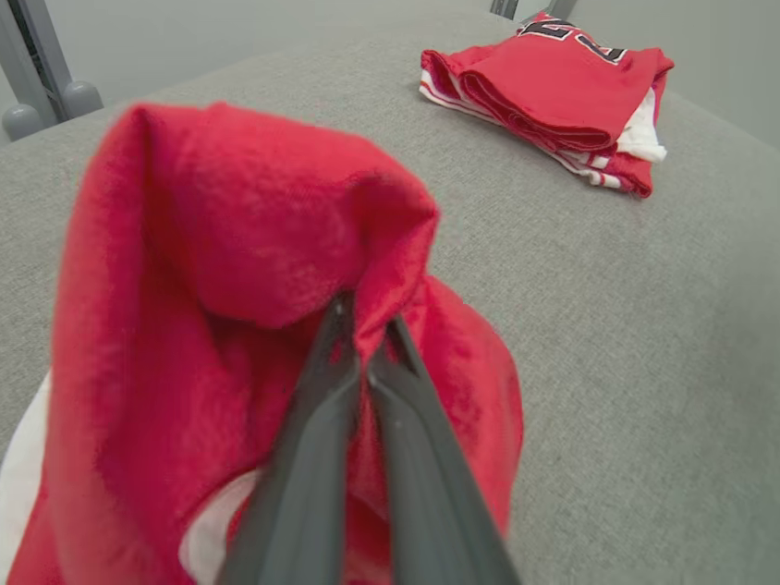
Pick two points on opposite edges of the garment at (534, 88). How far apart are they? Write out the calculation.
Actual size ≈ 17.6 cm
Endpoints: (423, 54), (652, 125)
Apparent size = √((652 - 423)² + (125 - 54)²) = 240 px
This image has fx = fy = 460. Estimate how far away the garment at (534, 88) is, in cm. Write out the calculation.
Depth = focal length × actual size / apparent size = 460 × 17.6 / 240 = 33.7 cm
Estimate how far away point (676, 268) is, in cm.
26.7
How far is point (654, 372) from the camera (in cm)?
21.5
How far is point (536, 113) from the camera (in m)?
0.30
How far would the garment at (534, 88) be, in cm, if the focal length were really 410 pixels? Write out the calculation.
Depth = focal length × actual size / apparent size = 410 × 17.6 / 240 = 30.1 cm
